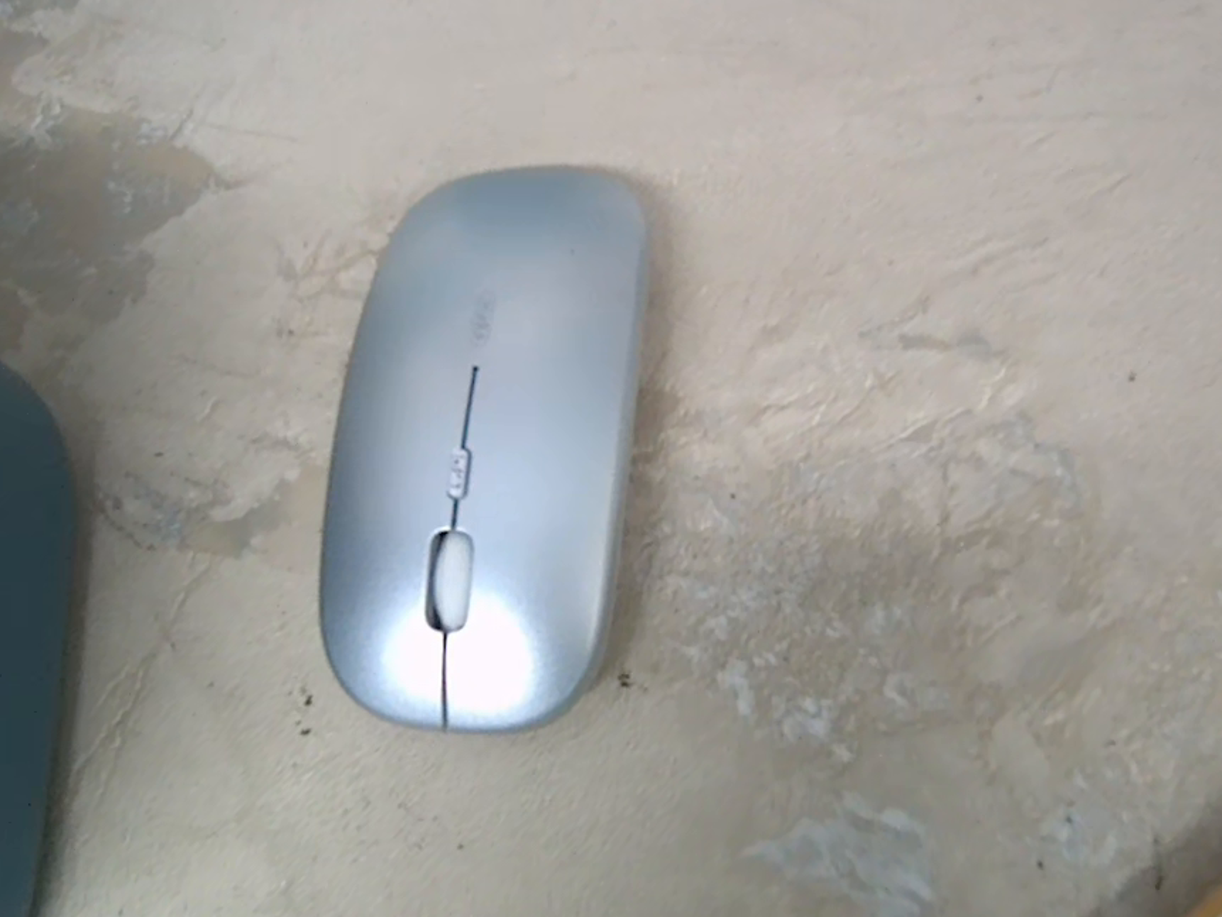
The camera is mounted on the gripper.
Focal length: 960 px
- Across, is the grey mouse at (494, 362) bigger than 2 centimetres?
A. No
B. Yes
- B.
